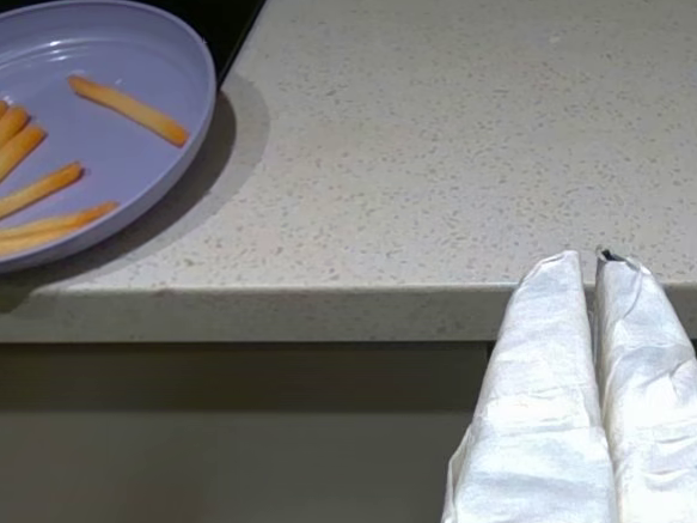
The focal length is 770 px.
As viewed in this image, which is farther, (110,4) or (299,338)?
(110,4)

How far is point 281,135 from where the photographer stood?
421mm

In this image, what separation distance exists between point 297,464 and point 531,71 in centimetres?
25.0

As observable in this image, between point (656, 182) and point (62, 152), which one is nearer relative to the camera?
point (656, 182)

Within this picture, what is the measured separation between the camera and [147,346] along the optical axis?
1.224ft

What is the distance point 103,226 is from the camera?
0.358 metres

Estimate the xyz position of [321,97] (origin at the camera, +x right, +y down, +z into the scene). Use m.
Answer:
(-0.013, -0.088, 0.438)

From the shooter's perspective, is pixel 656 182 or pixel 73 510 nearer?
pixel 656 182

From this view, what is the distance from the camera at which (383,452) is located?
0.410 metres

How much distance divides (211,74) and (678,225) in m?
0.245

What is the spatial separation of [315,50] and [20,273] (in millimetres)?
206

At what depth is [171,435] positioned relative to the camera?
423mm

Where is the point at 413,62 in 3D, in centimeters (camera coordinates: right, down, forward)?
(3.8, -11.1, 44.6)

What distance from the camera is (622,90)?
1.265ft

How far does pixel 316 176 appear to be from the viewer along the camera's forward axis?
38.9cm

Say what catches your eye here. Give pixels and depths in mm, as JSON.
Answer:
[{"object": "plate", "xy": [18, 135], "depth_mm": 446}]

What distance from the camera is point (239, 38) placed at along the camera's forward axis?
0.501 m

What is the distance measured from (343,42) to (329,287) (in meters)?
0.202
